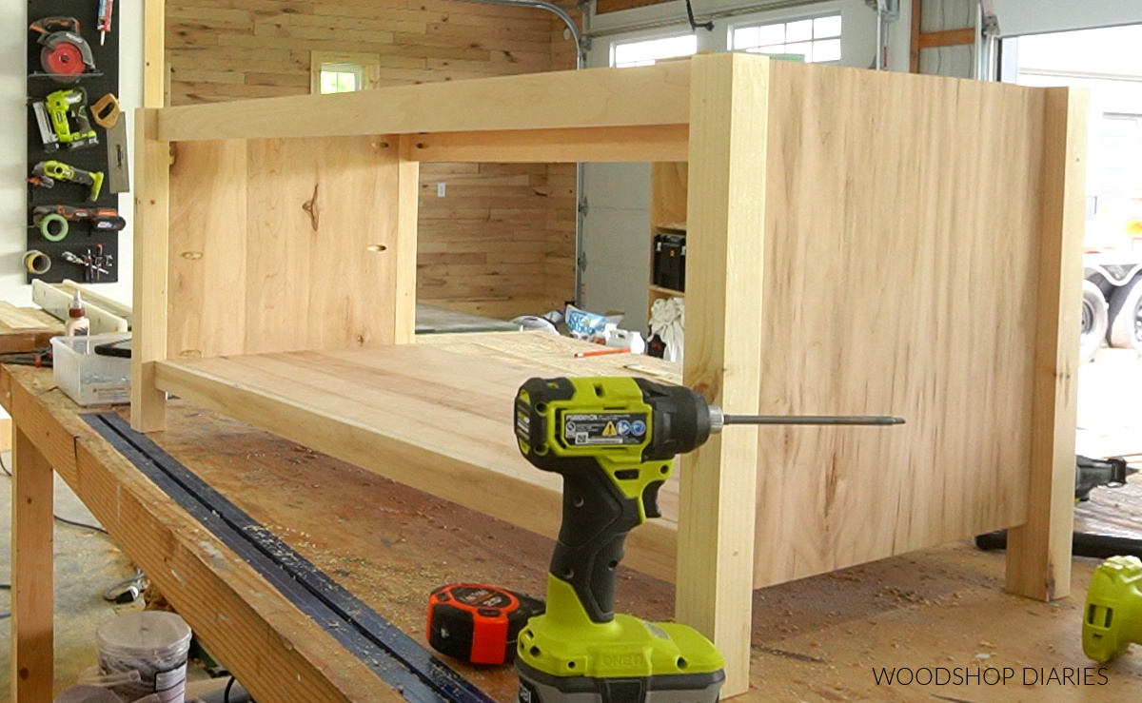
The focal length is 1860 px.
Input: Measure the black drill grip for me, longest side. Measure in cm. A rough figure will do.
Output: 11 cm
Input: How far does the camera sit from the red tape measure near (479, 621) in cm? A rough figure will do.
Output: 137 cm
